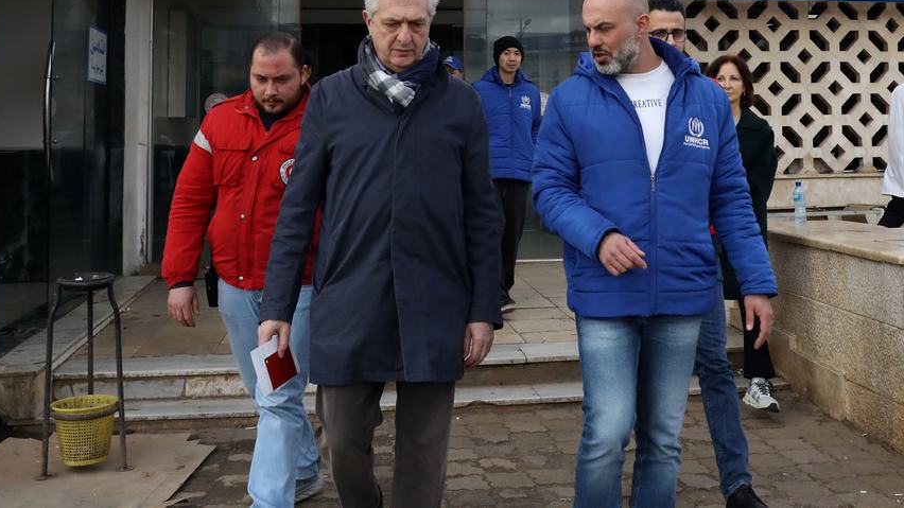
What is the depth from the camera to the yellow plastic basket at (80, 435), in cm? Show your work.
Opposite edges: (84, 394), (84, 467)
Actual size across the line of sight ≈ 31.6 cm
Size in pixels = 467 - 394 = 73 px
Focal length ≈ 940 px
Distance = focal length × actual size / size in pixels = 940 × 31.6 / 73 = 406.9 cm
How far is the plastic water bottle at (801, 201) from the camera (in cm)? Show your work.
Opposite edges: (798, 180), (800, 227)
Actual size across the line of sight ≈ 26.9 cm
Size in pixels = √((800 - 798)² + (227 - 180)²) = 47 px
Distance = focal length × actual size / size in pixels = 940 × 26.9 / 47 = 538.0 cm
